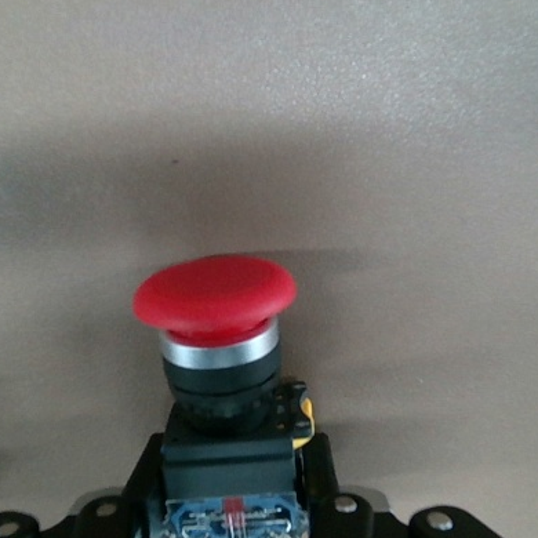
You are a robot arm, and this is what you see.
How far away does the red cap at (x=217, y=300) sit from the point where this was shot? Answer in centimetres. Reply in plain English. Measured from the camera, the red cap at (x=217, y=300) is 12.5 cm away.
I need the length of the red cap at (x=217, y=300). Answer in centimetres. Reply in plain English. The longest side of the red cap at (x=217, y=300) is approximately 3.9 cm.
